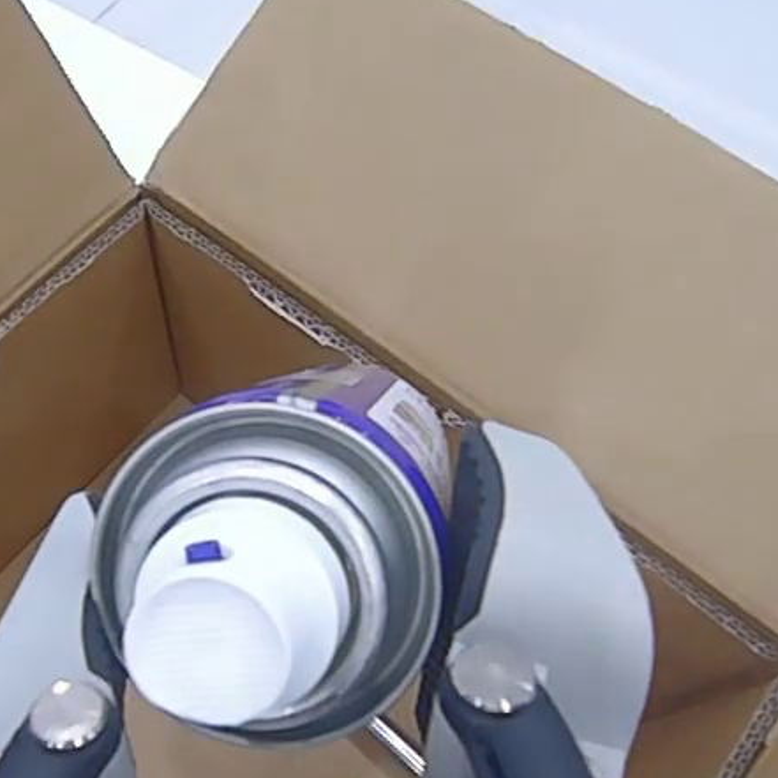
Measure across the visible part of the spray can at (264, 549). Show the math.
True size: about 4.2 cm
Opposite edges: (96, 534), (442, 565)
Apparent size = sqrt((442 - 96)^2 + (565 - 534)^2) = 347 px
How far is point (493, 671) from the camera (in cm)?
8.3
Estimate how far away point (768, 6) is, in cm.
148.1
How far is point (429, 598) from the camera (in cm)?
9.8
